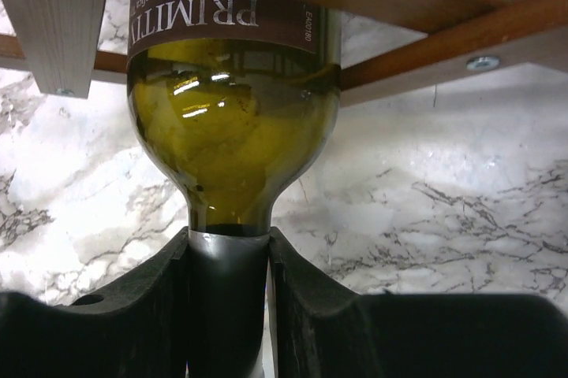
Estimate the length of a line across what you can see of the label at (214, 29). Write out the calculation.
Real size ≈ 6.2 cm
Opposite edges: (129, 29), (317, 29)
Size in pixels = 317 − 129 = 188 px
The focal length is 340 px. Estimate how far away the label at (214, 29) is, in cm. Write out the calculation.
Distance from the camera = focal length × real size / size in pixels = 340 × 6.2 / 188 = 11.2 cm
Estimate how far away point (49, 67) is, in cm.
13.3
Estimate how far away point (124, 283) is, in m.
0.086
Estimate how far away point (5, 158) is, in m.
0.284
